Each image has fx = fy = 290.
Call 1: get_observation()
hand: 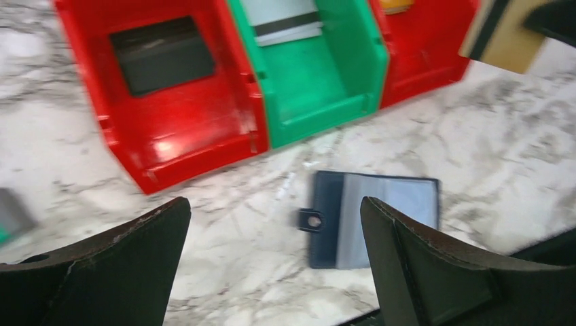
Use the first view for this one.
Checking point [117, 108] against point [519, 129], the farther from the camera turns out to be point [519, 129].
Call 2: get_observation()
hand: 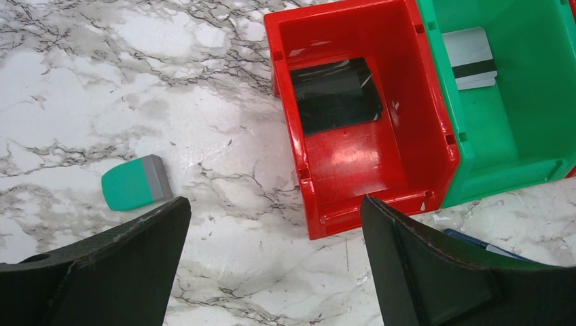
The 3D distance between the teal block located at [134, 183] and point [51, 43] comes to 172 millimetres.
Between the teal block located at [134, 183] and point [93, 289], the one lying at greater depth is the teal block located at [134, 183].
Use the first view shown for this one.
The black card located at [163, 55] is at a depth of 290 millimetres.
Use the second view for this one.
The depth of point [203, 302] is 273 millimetres.
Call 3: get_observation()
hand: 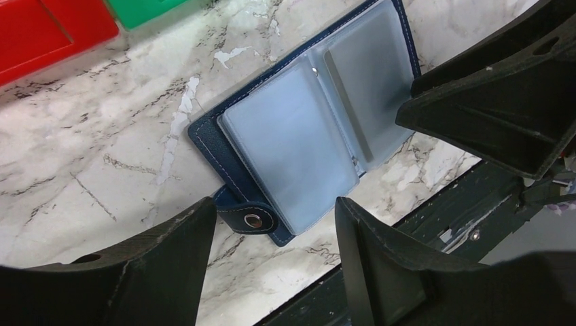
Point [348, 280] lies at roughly 118 millimetres from the camera.
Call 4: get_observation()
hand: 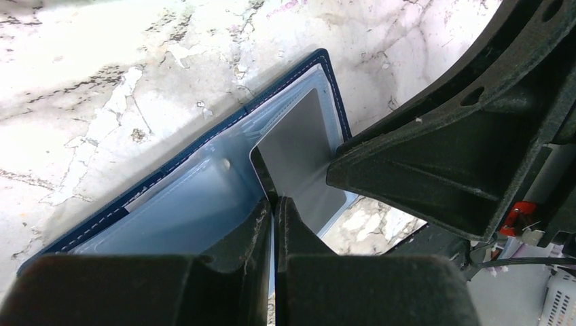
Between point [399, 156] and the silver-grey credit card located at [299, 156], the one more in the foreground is point [399, 156].
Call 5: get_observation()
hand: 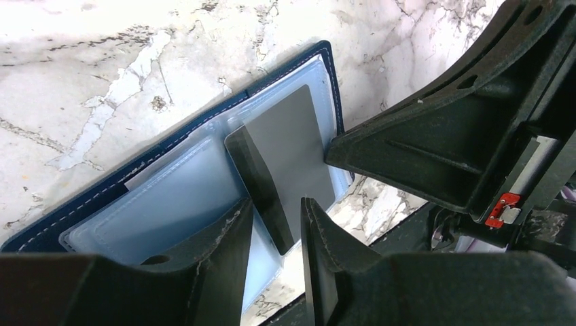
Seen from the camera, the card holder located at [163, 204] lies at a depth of 122 millimetres.
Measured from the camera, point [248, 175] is 145 millimetres away.
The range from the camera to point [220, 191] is 138 millimetres.
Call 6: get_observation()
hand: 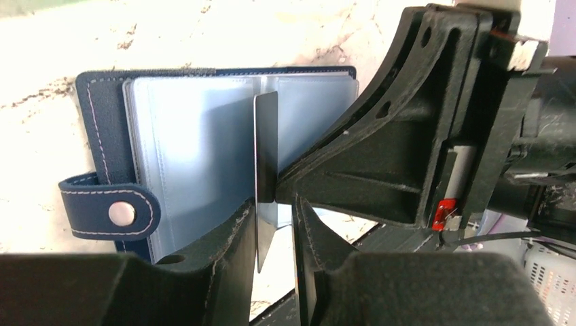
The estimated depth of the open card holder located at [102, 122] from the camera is 119 millimetres.
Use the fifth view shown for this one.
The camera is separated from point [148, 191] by 116 millimetres.
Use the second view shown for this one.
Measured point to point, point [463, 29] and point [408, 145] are 145 millimetres apart.
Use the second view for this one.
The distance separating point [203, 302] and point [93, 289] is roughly 223 millimetres.
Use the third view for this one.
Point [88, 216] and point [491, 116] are 214 millimetres apart.
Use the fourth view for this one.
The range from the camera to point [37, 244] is 109 millimetres.
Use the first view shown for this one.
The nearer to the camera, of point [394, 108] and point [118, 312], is point [118, 312].
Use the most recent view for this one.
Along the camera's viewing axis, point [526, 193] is 326 millimetres out.
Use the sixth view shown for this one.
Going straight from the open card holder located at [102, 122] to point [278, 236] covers 125 millimetres.
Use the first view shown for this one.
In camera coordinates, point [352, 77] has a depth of 310 millimetres.
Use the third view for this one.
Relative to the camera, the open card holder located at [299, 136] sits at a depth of 176 millimetres.
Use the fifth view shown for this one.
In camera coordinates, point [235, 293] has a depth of 101 millimetres.
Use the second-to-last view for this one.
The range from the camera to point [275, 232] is 165 millimetres.
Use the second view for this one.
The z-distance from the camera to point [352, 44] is 273 millimetres.
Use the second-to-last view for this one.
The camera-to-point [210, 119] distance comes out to 128 millimetres.
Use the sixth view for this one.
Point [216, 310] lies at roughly 60 millimetres from the camera.
